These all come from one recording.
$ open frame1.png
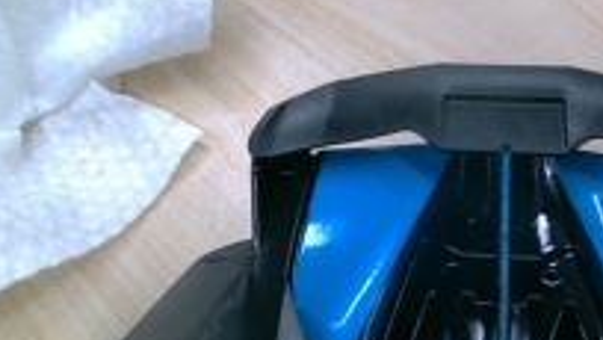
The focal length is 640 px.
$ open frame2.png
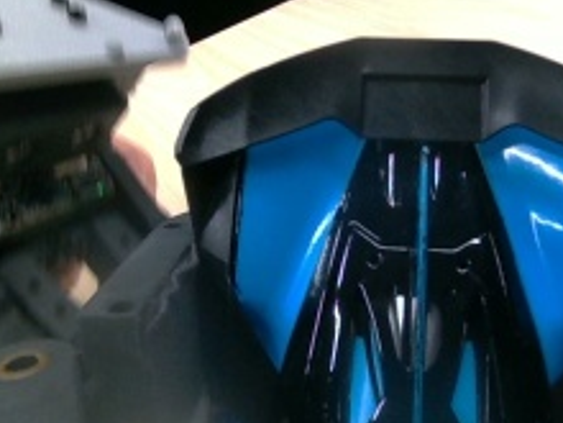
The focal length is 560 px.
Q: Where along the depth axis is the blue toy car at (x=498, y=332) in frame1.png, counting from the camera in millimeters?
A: 67 millimetres or so.
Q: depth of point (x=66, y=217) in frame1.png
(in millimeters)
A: Maybe 127 millimetres.
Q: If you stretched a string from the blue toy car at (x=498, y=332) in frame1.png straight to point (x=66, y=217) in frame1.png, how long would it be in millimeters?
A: Just about 88 millimetres.
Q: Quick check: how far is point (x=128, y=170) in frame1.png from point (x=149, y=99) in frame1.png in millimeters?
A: Roughly 19 millimetres.
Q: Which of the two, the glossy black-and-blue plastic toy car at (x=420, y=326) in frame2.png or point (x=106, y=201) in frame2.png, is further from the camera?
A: Point (x=106, y=201) in frame2.png is more distant.
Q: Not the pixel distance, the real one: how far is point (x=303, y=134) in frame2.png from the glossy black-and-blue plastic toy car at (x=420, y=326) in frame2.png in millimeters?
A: About 29 millimetres.
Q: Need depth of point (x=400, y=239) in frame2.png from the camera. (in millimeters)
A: 69 millimetres or so.
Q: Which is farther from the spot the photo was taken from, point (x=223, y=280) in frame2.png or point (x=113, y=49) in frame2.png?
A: Point (x=113, y=49) in frame2.png lies farther out.
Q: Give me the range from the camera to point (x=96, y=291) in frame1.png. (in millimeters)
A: It's 120 millimetres away.
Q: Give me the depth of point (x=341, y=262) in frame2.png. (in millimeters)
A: Approximately 71 millimetres.
